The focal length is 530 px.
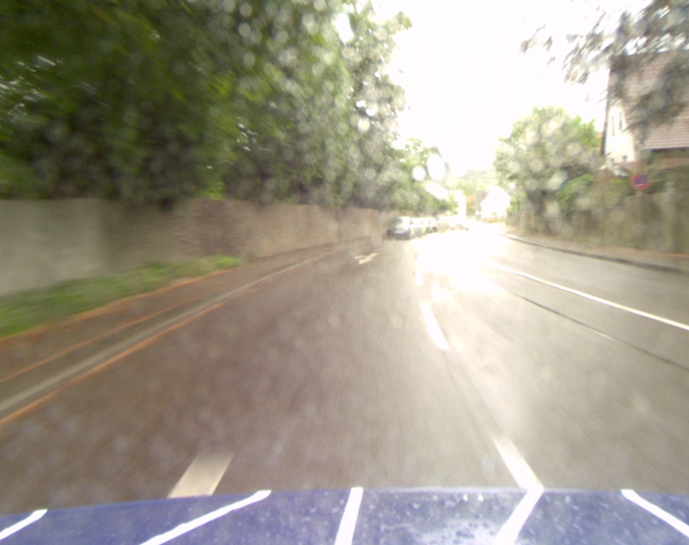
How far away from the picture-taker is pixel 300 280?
14347 millimetres

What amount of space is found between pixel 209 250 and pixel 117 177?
5.16 metres

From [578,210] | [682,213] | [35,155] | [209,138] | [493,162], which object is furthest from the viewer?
[493,162]

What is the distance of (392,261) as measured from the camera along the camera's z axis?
741 inches

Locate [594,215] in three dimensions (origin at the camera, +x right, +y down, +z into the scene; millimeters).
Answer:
(11307, -2609, 23474)

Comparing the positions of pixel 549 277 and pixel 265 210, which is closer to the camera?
pixel 549 277

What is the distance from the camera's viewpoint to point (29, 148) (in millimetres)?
13082

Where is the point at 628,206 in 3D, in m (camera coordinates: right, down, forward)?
(10.96, -2.56, 19.97)

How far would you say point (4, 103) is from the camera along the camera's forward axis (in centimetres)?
1273

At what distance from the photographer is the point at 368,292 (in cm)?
1198

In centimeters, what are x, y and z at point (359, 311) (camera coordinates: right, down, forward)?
(28, 67, 975)

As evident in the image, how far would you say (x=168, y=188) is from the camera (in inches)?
512

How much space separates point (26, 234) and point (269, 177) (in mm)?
11581

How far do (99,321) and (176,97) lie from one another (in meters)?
6.23

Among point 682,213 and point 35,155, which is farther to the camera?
point 682,213

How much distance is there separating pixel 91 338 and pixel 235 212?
40.3 feet

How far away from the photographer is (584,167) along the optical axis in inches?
1056

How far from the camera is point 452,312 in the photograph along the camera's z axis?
8.97 m

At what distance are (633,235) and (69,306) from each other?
18.9m

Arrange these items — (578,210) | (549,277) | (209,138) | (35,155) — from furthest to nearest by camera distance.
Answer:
(578,210)
(549,277)
(35,155)
(209,138)

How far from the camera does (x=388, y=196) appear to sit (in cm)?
4552

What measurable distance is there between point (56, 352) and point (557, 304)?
26.4 feet

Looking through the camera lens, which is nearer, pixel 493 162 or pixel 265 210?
pixel 265 210
